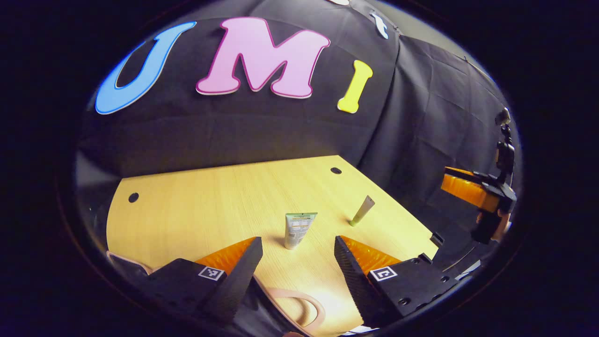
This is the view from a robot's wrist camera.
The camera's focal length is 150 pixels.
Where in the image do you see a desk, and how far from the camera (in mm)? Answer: 187,210, 327 millimeters
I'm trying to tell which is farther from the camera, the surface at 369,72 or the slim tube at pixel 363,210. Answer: the surface at 369,72
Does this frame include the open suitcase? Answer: no
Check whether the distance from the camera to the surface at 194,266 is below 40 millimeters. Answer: no
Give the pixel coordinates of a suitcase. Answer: The camera can't see the suitcase from here.
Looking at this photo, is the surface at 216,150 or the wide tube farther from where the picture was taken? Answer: the surface at 216,150
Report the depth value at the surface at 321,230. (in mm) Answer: around 382 millimeters
